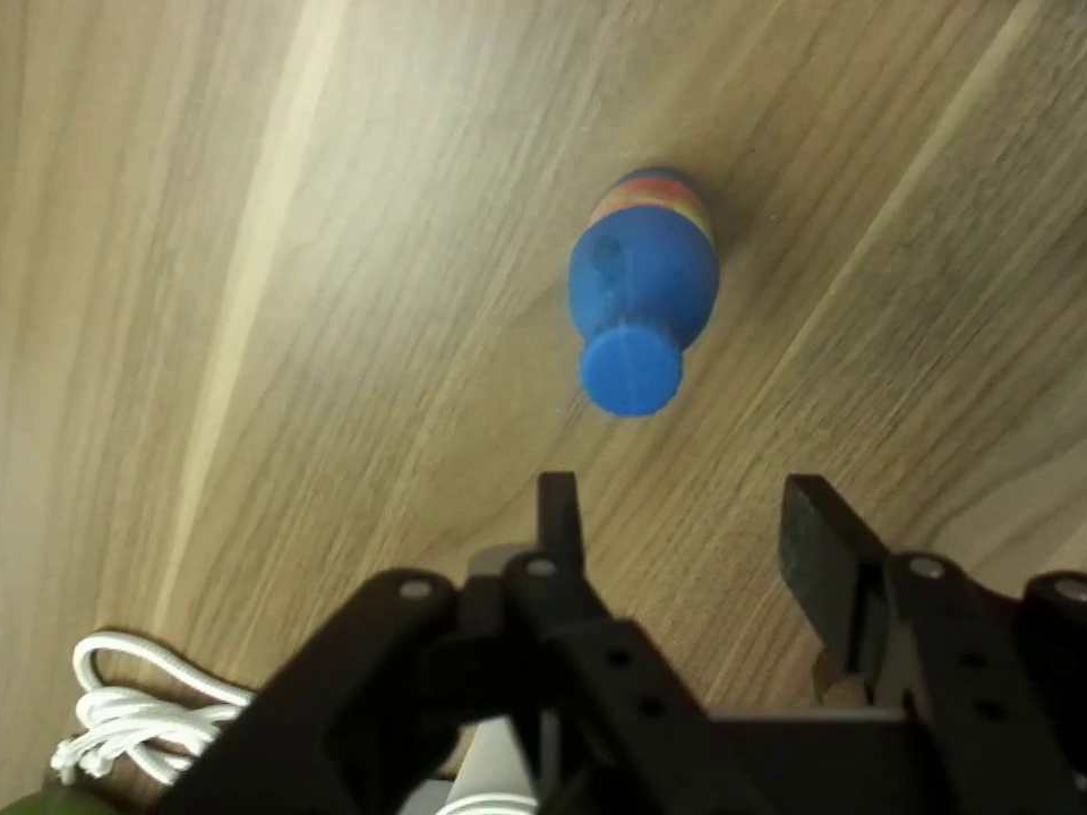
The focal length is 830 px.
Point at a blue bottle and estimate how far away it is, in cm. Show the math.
Location: (644, 279)
Opposite edges: (567, 293), (717, 293)
Size in the image = 717 - 567 = 150 px
True size ≈ 3.1 cm
Distance from the camera = focal length * true size / size in the image = 830 * 3.1 / 150 = 17.2 cm
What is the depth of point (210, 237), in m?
0.261
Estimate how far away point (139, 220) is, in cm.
26.2
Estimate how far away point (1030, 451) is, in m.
0.245
